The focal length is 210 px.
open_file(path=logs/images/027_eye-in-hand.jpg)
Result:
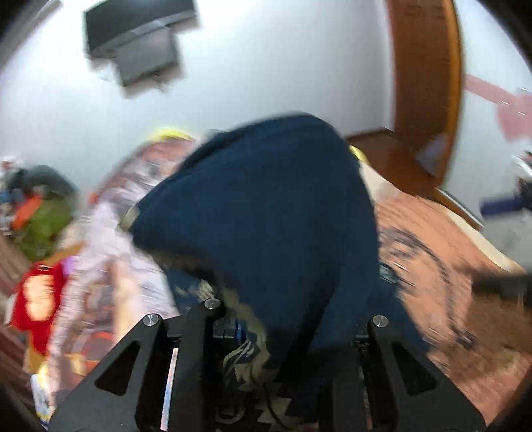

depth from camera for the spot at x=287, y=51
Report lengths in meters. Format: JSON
{"answer_m": 1.14}
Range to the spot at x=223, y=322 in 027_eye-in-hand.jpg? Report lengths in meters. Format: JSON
{"answer_m": 0.07}
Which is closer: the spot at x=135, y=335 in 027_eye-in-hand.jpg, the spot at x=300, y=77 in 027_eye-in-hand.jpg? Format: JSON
{"answer": "spot at x=135, y=335 in 027_eye-in-hand.jpg"}
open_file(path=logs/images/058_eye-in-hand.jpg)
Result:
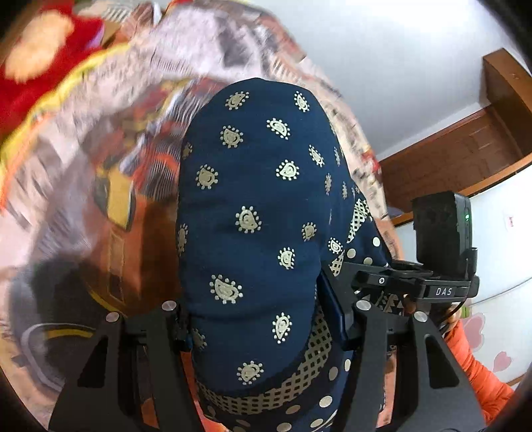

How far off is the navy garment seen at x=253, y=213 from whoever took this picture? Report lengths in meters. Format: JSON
{"answer_m": 0.08}
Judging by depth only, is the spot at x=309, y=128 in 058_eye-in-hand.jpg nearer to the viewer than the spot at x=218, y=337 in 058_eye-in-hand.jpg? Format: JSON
{"answer": false}
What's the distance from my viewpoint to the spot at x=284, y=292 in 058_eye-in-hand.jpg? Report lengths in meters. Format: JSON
{"answer_m": 0.08}
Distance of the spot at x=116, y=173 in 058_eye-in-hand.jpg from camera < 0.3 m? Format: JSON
{"answer": true}
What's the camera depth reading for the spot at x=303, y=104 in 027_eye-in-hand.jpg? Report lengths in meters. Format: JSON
{"answer_m": 1.45}
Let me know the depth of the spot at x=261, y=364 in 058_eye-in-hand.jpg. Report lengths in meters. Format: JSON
{"answer_m": 0.07}
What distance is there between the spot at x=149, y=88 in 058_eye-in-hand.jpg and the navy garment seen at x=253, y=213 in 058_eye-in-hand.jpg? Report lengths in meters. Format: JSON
{"answer_m": 0.24}
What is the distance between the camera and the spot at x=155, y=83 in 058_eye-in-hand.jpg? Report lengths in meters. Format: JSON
{"answer_m": 0.20}
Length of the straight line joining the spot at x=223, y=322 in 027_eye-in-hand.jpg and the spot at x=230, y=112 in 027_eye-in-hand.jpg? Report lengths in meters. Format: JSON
{"answer_m": 1.46}
